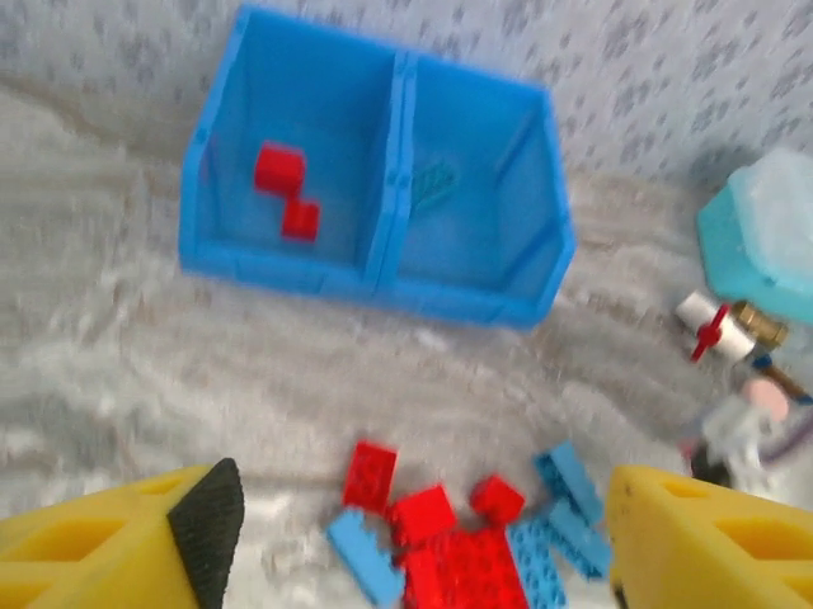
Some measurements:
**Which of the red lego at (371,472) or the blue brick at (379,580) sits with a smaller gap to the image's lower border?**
the blue brick

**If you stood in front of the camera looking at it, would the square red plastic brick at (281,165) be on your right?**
yes

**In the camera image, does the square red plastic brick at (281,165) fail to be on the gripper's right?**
yes

